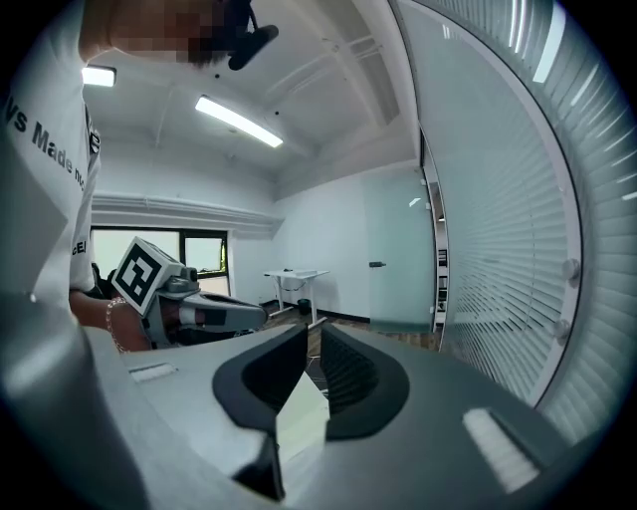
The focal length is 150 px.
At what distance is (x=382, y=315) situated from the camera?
202.2cm

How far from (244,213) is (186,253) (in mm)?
1368

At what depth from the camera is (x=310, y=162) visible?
294.0 centimetres

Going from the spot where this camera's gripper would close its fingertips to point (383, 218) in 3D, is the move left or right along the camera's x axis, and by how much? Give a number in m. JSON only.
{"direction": "right", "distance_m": 0.953}

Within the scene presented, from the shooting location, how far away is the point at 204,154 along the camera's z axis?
2.215 metres

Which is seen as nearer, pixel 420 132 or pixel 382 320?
pixel 420 132

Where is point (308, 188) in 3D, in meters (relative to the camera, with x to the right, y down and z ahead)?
(-0.160, -1.275, 2.949)

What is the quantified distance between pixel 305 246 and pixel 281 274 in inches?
29.94

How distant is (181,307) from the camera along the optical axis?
13.5cm

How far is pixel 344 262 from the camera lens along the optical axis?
2.473m

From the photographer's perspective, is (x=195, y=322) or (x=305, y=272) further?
(x=305, y=272)

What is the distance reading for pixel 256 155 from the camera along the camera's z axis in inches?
109.95

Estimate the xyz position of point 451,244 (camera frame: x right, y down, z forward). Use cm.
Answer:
(95.2, -4.7, 85.3)

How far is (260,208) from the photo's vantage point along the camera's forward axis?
10.815 feet

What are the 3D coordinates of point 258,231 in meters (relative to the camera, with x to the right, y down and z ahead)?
(-1.337, -0.456, 3.369)

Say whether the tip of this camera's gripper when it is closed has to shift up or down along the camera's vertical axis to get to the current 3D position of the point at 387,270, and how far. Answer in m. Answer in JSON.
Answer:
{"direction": "down", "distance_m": 0.215}

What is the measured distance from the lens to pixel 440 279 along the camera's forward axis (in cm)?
180.3

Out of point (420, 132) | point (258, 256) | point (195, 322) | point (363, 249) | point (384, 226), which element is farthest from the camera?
point (258, 256)

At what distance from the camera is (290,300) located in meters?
3.332

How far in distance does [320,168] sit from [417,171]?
5.805 ft

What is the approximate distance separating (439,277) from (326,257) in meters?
1.809

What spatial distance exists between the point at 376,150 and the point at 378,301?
240.0 centimetres

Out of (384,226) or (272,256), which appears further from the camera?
(272,256)

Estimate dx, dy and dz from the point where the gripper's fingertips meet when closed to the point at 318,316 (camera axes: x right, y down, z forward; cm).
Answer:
(4.7, 117.1, 260.4)

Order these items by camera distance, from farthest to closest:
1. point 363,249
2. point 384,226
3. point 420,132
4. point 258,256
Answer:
point 258,256 > point 363,249 > point 384,226 > point 420,132

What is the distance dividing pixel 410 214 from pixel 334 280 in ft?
5.193

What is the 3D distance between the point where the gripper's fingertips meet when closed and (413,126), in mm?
2072
